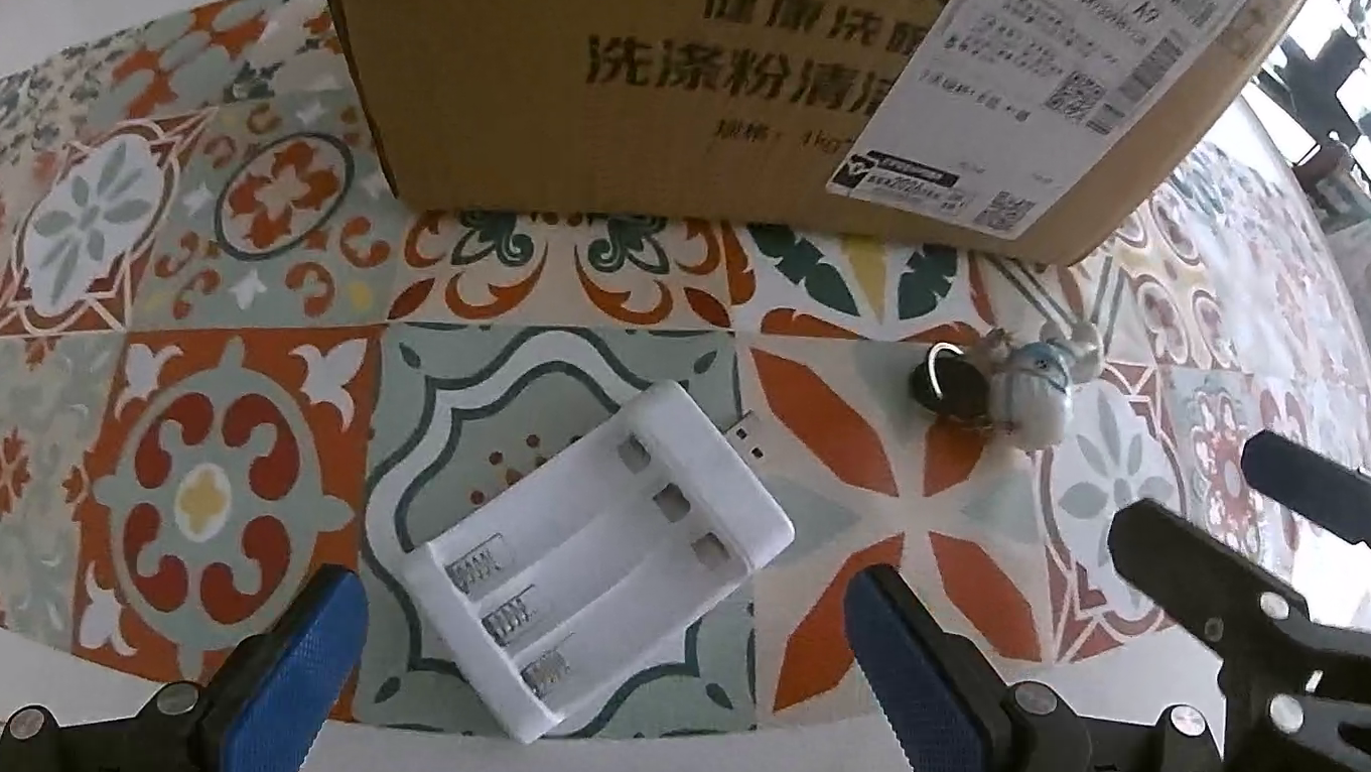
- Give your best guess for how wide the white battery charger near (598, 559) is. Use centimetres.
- About 4.8 centimetres across.
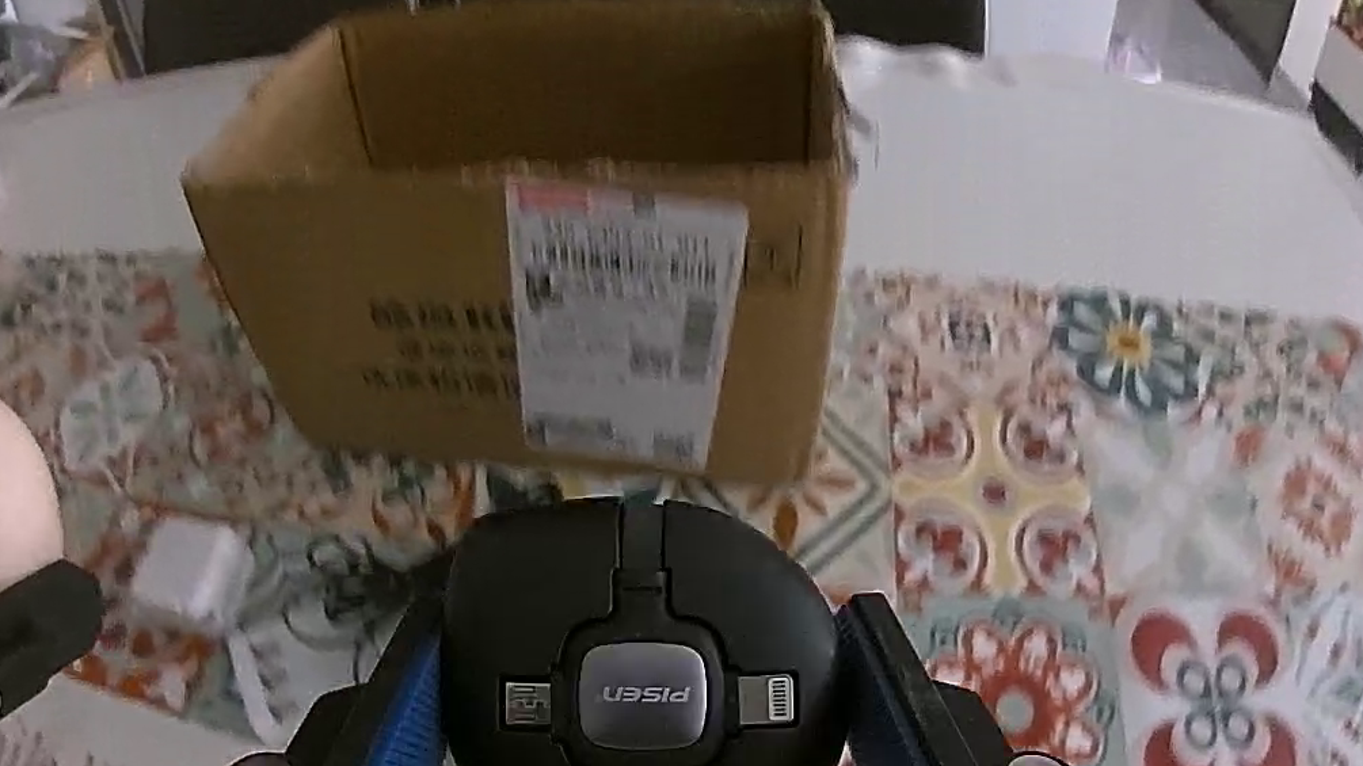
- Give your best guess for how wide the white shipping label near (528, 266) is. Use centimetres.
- About 7.3 centimetres across.
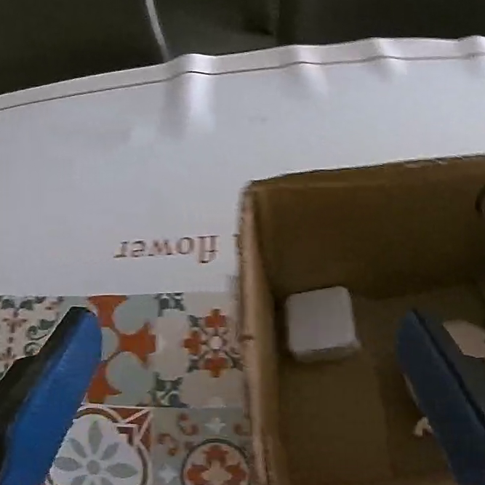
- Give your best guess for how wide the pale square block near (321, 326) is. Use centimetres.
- About 4.7 centimetres across.
